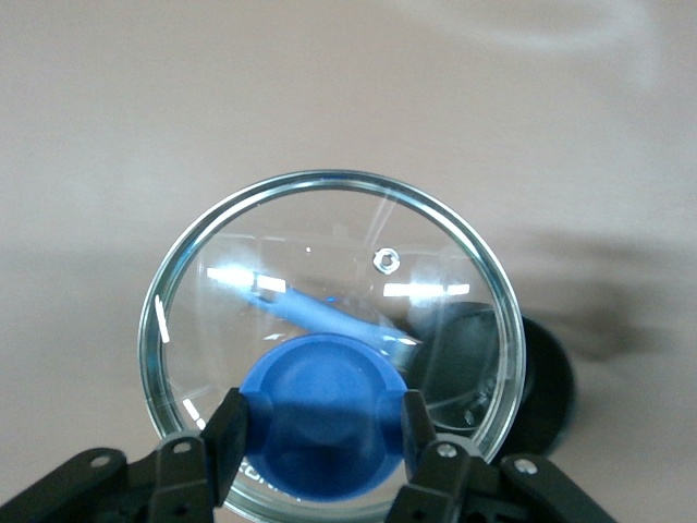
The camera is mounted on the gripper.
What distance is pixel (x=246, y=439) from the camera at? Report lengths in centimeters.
About 14.7 cm.
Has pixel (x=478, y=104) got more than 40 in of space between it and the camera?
Nope.
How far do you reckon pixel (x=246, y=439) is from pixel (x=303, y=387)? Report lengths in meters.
About 0.026 m.
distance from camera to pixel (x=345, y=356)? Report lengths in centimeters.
About 15.1 cm.
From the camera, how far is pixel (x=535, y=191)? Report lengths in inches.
About 18.4 in.
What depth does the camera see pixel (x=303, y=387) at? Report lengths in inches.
About 5.9 in.
